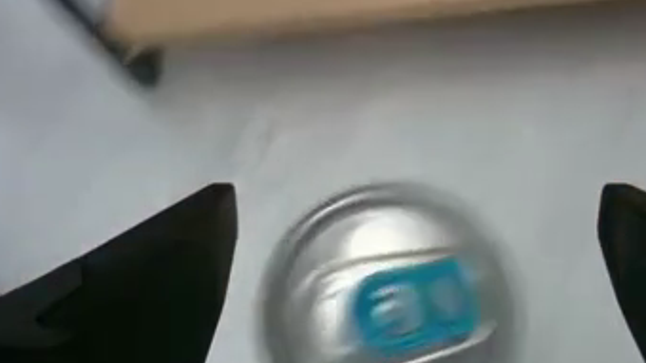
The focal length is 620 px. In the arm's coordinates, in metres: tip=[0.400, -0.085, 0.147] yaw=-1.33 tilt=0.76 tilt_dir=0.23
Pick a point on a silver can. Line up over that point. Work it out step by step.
Silver can: pixel (386, 316)
Where the gripper would land: (383, 299)
Gap right in the picture ≈ 0.001 m
Gap up in the picture ≈ -0.007 m
Picture right, in the arm's axes = (cos(yaw), sin(yaw)) = (cos(-1.33), sin(-1.33)) = (0.238, -0.971)
Picture up, in the arm's axes = (-sin(yaw), cos(yaw)) = (0.971, 0.238)
Move = gap right · picture right + gap up · picture up = 0.001 · (0.238, -0.971) + (-0.007) · (0.971, 0.238) = (-0.007, -0.003) m
New position = tip + move = (0.400, -0.085) + (-0.007, -0.003) = (0.393, -0.088) m
Length of the move = √((-0.007)² + (-0.003)²) = 0.008 m
Lined up before the move (within 0.02 m)? 0.008 < 0.02, so yes
